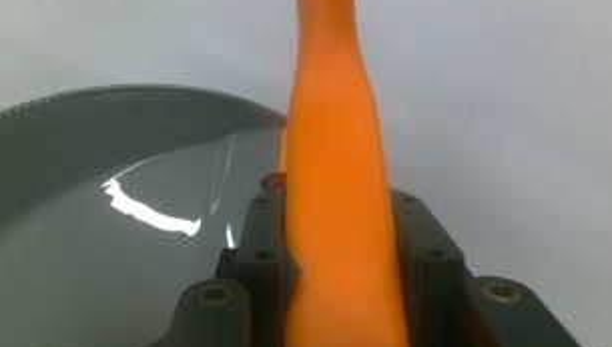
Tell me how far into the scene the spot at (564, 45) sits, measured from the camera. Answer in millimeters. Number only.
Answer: 199
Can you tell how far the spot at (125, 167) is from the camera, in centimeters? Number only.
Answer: 17.1
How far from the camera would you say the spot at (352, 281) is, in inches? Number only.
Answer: 3.2
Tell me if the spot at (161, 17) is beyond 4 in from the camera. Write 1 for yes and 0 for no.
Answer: 1
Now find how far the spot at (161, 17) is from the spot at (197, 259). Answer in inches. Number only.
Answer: 5.2
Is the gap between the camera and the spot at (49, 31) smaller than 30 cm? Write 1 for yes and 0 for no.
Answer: 1
